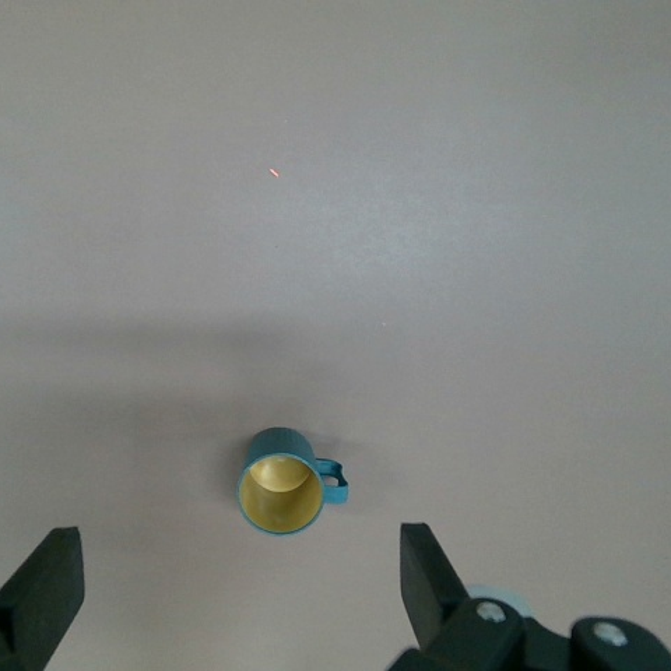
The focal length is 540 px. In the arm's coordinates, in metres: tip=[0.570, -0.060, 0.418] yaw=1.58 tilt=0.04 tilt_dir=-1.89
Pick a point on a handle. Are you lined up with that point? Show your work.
Handle: at (332, 469)
Going straight down, the gripper lands at: (277, 352)
Gap right in the picture ~ 0.057 m
Gap up in the picture ~ -0.120 m
Picture right, in the arm's axes = (cos(yaw), sin(yaw)) = (cos(1.58), sin(1.58)) = (-0.009, 1.000)
Picture up, in the arm's axes = (-sin(yaw), cos(yaw)) = (-1.000, -0.009)
Move = gap right * picture right + gap up * picture up = 0.057 * (-0.009, 1.000) + (-0.120) * (-1.000, -0.009) = (0.119, 0.058) m
New position = tip + move = (0.570, -0.060) + (0.119, 0.058) = (0.689, -0.002) m
Distance to move = sqrt(0.119**2 + 0.058**2) = 0.132 m
Lined up (within 0.02 m)? 0.132 >= 0.02, so no
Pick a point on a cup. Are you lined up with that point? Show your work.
Cup: at (284, 492)
Going straight down, the gripper lands at: (277, 352)
Gap right in the picture ~ 0.007 m
Gap up in the picture ~ -0.151 m
Picture right, in the arm's axes = (cos(yaw), sin(yaw)) = (cos(1.58), sin(1.58)) = (-0.009, 1.000)
Picture up, in the arm's axes = (-sin(yaw), cos(yaw)) = (-1.000, -0.009)
Move = gap right * picture right + gap up * picture up = 0.007 * (-0.009, 1.000) + (-0.151) * (-1.000, -0.009) = (0.151, 0.008) m
New position = tip + move = (0.570, -0.060) + (0.151, 0.008) = (0.721, -0.052) m
Distance to move = sqrt(0.151**2 + 0.008**2) = 0.151 m
Lined up (within 0.02 m)? 0.151 >= 0.02, so no
